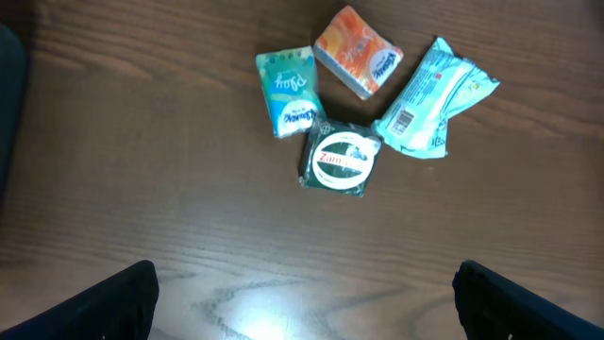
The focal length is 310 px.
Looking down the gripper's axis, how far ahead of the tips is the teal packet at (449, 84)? The teal packet at (449, 84): 22.6 cm.
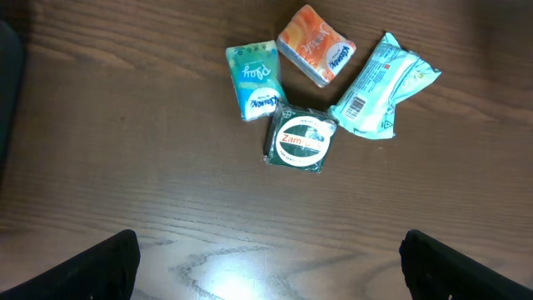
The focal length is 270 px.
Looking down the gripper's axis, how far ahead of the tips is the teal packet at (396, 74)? The teal packet at (396, 74): 22.6 cm.
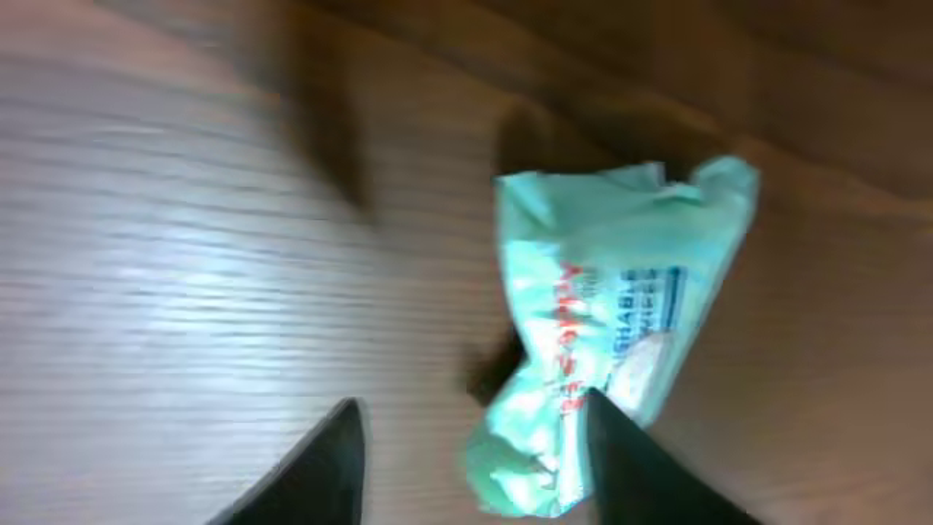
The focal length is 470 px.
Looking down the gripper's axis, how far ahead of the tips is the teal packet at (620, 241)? The teal packet at (620, 241): 3.5 cm.
